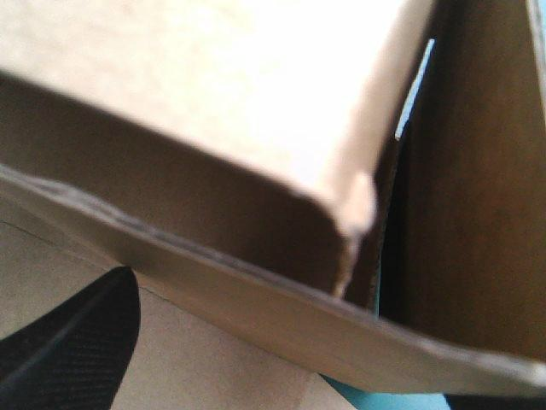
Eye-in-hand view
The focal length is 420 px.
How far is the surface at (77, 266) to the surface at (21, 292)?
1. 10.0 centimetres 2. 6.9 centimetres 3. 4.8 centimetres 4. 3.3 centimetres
4
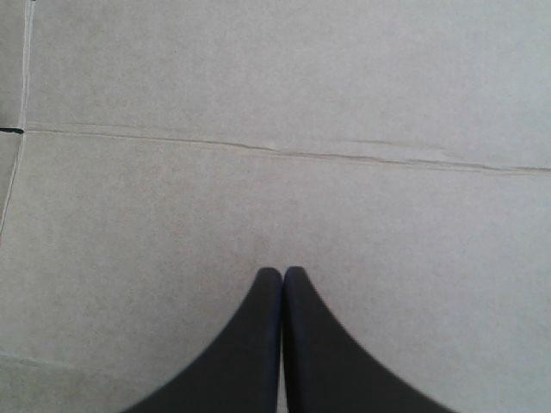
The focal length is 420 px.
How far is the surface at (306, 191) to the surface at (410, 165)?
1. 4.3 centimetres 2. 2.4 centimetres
1
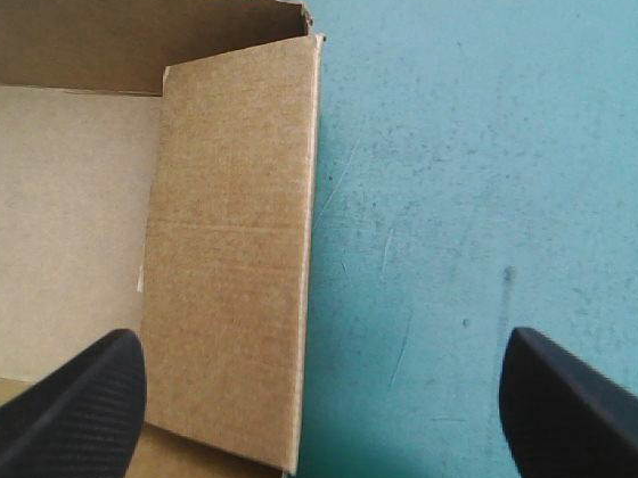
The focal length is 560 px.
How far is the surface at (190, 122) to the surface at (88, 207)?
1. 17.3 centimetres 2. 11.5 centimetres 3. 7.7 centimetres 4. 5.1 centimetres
2
